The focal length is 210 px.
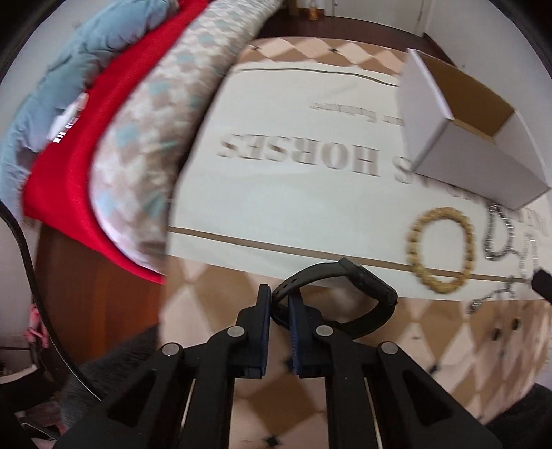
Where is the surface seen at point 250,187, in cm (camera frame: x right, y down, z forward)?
(-2.2, -3.8, 16.8)

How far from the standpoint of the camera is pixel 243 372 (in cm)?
6.7

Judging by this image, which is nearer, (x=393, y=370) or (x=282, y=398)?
(x=393, y=370)

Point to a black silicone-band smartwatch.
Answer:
[348,297]

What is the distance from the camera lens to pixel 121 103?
18.9cm

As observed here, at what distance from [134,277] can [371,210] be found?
2.718 ft

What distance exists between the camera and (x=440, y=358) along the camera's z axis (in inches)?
4.42

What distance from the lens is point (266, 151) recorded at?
0.176 metres

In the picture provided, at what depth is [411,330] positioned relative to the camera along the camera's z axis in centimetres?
12.4

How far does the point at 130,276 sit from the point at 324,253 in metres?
0.813

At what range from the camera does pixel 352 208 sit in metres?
0.154

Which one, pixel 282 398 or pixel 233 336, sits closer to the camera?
pixel 233 336

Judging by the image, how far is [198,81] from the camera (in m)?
0.252

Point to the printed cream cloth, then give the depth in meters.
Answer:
(292, 194), 0.162 meters

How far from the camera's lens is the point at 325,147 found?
0.560ft

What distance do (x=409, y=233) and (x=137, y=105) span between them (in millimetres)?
345

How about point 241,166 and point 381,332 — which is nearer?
point 381,332

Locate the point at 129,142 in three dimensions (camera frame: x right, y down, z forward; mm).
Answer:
(-180, -112, 194)

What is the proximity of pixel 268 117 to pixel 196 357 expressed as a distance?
204mm
